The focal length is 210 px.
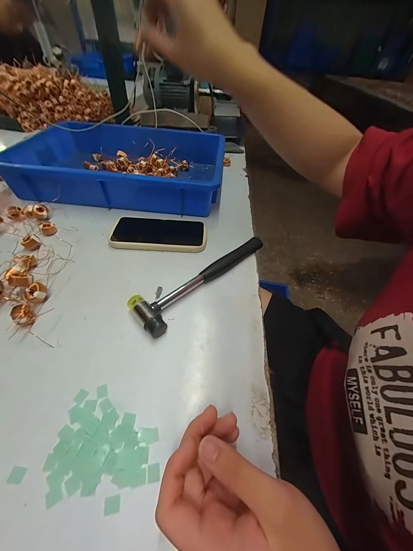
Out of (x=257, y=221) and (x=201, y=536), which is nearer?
(x=201, y=536)

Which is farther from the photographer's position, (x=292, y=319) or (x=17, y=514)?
(x=292, y=319)

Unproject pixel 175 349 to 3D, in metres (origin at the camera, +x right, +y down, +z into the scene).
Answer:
(-0.037, 0.088, 0.247)

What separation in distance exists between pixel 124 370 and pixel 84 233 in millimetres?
263

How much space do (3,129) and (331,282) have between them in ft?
5.336

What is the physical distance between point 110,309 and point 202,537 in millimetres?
230

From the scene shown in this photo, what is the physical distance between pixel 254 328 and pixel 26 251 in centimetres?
36.4

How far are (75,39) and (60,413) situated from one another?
1252mm

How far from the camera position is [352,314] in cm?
113.6

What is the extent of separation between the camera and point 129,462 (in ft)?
0.591

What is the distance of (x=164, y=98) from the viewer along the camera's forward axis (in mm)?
612

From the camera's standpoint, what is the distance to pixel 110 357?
238mm

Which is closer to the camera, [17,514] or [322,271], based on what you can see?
[17,514]

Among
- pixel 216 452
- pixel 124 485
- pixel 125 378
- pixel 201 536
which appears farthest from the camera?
pixel 125 378

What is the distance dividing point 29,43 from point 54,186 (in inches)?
37.66

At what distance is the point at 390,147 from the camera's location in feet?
0.779

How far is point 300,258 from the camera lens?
56.15 inches

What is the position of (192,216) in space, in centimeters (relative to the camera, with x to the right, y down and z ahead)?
(-2.9, -12.4, 43.3)

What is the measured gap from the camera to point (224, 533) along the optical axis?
0.120 meters

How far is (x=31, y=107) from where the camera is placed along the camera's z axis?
64.6cm

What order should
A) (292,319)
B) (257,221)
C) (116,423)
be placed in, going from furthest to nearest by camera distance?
(257,221) → (292,319) → (116,423)

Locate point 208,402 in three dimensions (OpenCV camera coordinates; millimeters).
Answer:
(2, 130, 216)

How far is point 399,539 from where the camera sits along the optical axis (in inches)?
5.97
